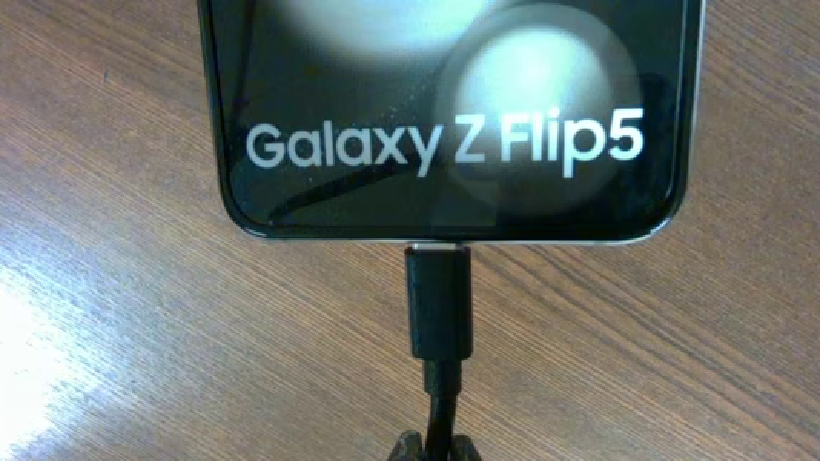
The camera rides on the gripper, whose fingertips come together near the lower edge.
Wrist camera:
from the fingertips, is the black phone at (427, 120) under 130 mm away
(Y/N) Y.
